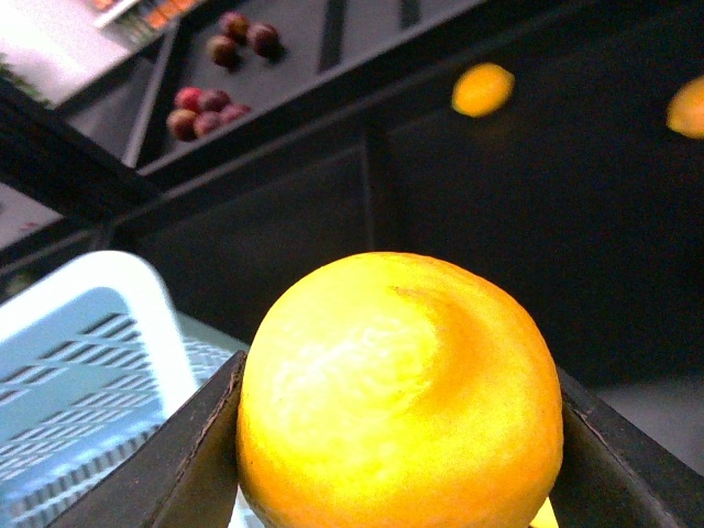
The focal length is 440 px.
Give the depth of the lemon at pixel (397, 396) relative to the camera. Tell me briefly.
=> It's 6.3 cm away.
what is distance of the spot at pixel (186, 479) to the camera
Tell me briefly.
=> I'd estimate 6.4 cm.
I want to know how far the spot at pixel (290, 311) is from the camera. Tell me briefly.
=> 8.0 cm.
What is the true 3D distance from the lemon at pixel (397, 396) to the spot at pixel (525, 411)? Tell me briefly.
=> Straight line: 2.2 cm.
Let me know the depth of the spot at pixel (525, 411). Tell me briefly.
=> 6.8 cm or so.
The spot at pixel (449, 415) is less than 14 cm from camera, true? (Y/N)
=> Y.
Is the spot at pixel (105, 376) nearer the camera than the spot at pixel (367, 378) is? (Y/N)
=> N.
